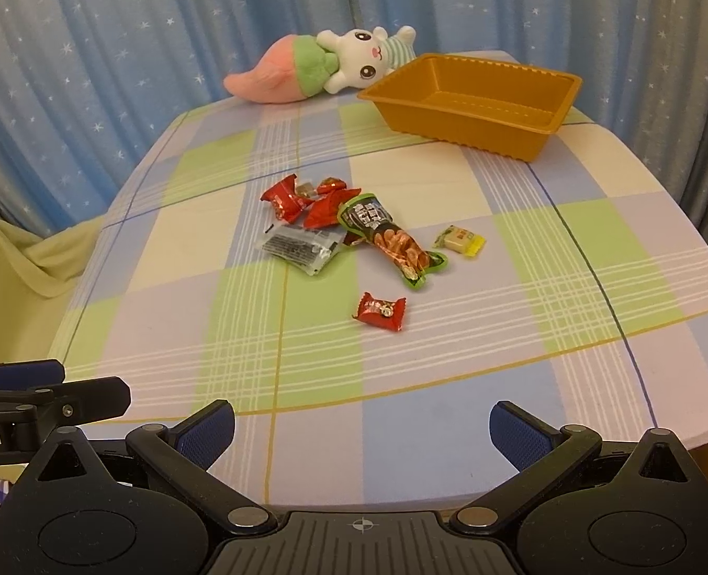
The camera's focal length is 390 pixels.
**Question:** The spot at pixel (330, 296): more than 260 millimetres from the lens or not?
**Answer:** Yep.

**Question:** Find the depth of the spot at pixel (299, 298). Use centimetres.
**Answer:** Roughly 37 centimetres.

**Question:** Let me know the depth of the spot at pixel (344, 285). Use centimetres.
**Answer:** Roughly 37 centimetres.

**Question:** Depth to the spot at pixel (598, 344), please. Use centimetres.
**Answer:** Roughly 27 centimetres.

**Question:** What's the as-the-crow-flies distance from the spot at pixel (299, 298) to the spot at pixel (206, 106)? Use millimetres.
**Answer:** Roughly 705 millimetres.

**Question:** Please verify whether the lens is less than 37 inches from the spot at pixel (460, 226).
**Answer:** Yep.

